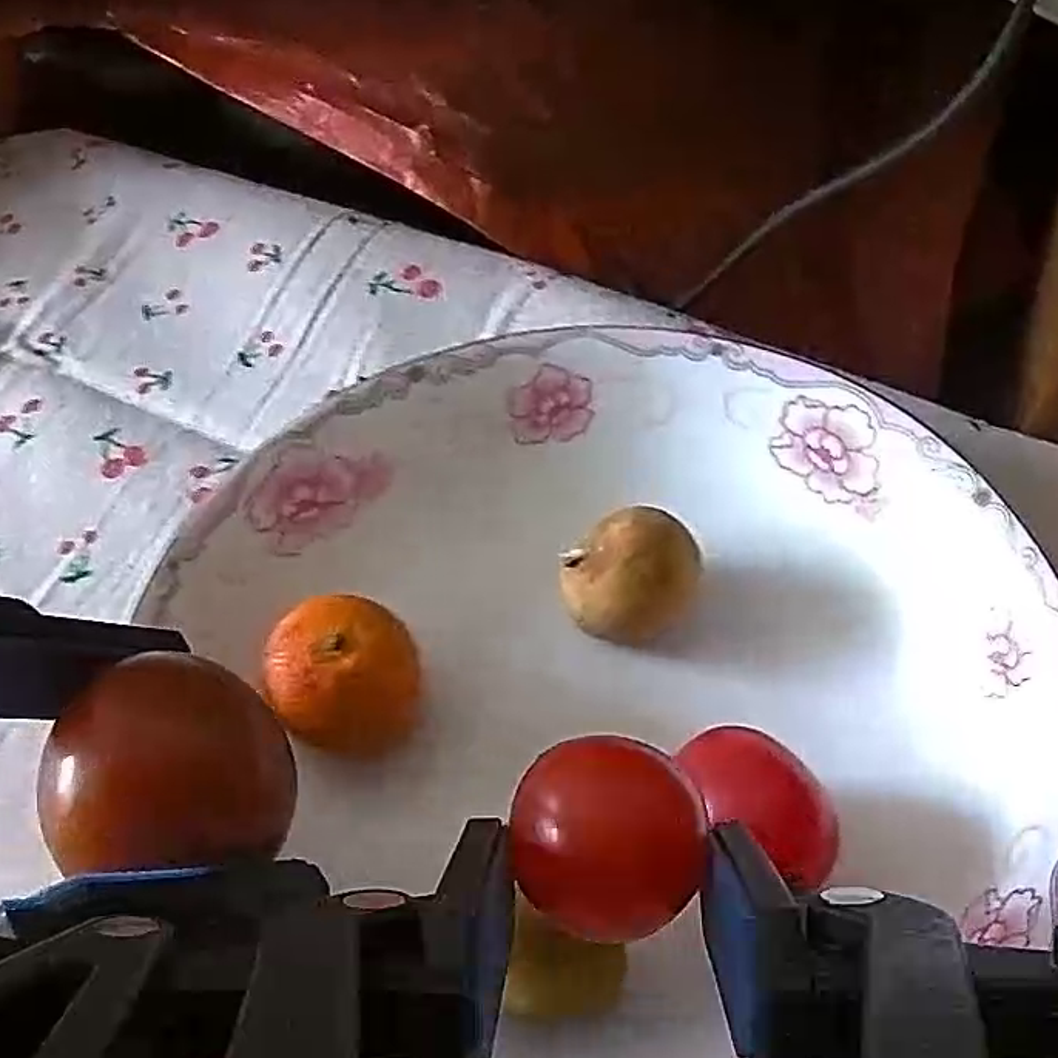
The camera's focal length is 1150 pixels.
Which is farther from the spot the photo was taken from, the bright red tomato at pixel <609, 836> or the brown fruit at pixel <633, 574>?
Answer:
The brown fruit.
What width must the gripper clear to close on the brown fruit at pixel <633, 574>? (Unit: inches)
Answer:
1.2in.
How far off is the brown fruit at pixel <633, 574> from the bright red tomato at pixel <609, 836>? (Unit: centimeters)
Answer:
9.0cm.
